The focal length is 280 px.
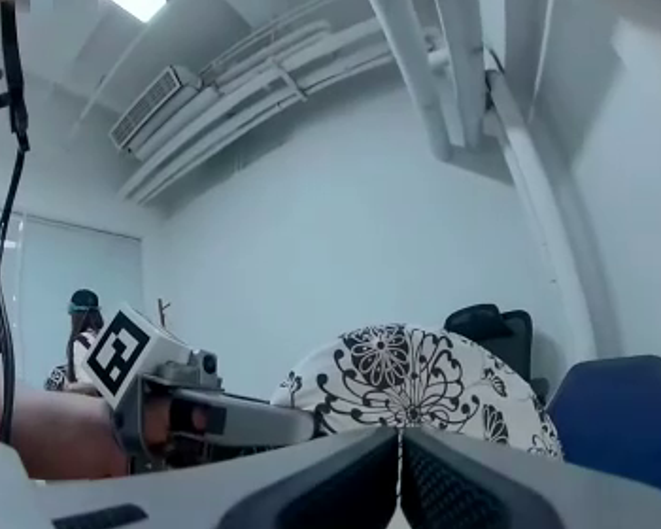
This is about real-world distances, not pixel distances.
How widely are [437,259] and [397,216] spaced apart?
0.374 m

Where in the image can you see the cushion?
[408,373]

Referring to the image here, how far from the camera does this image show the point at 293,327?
1.999 m

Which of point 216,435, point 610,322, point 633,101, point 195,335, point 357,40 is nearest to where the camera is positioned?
point 216,435

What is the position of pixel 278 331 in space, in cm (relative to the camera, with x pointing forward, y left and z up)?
(206.3, 38.5, -47.9)

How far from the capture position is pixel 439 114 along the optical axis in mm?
1262

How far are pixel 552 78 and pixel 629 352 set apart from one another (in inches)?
44.59

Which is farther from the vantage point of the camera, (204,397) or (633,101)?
(633,101)

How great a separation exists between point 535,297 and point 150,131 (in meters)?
3.088

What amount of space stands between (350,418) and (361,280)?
160.7 centimetres

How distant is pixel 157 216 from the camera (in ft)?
9.815

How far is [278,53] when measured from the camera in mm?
1806

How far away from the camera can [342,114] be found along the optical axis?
206.7cm

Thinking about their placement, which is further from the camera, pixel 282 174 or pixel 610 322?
pixel 282 174

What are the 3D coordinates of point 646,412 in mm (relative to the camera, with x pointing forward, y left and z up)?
(360, -735, -345)

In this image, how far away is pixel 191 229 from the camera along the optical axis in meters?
2.780

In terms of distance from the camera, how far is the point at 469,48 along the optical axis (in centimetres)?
85.3

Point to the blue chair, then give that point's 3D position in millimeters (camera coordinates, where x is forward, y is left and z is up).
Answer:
(626, 422), at (403, -717, -387)

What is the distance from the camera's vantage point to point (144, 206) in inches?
113.91
